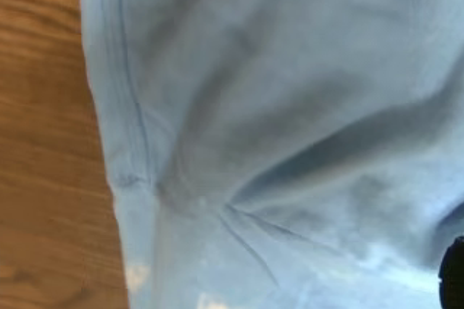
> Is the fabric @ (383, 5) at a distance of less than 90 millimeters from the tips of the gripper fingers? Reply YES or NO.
NO
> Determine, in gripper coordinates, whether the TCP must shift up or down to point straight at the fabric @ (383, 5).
up
